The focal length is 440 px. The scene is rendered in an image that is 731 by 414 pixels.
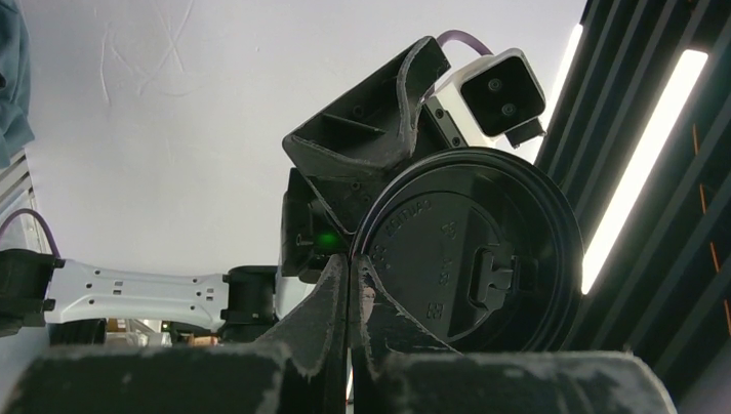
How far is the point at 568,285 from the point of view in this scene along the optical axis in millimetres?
170

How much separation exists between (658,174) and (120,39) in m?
2.43

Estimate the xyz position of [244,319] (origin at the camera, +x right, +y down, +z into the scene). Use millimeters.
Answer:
(-153, 141, 556)

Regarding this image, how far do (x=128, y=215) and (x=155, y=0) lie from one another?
380 mm

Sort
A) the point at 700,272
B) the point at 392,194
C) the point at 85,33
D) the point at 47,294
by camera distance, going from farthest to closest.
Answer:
the point at 700,272 > the point at 85,33 > the point at 47,294 > the point at 392,194

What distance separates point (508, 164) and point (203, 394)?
6.02 inches

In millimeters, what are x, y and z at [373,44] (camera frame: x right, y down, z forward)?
(13, -271, 737)

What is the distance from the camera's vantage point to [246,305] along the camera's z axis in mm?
564

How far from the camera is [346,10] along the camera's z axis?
70.3cm

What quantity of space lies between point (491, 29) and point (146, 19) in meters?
0.56

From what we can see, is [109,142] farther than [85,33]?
Yes

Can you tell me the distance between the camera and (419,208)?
16.7 cm

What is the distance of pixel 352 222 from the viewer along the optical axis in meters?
0.23

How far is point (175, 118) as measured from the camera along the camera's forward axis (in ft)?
2.39

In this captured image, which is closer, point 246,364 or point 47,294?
point 246,364

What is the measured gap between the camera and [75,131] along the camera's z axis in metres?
0.70

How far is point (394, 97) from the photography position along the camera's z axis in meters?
0.22

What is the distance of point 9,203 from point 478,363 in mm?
844

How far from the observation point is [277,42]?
0.71 meters

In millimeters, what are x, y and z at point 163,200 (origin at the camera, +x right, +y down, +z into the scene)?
(-369, -12, 797)

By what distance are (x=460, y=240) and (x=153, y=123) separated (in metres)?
0.69

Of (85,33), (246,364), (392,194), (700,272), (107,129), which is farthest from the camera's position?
(700,272)
